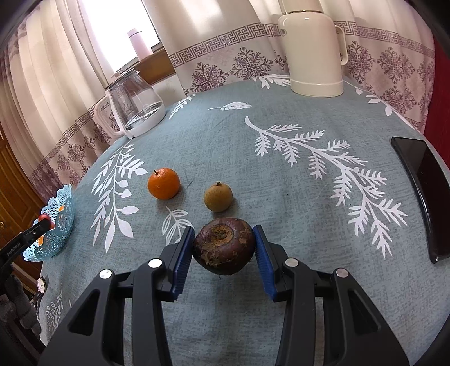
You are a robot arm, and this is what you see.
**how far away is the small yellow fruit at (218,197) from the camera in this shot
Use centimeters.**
about 16 centimeters

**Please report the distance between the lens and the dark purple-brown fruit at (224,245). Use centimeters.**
about 10 centimeters

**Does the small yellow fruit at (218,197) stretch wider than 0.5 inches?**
yep

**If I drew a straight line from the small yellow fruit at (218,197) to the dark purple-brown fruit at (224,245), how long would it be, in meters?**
about 0.06 meters

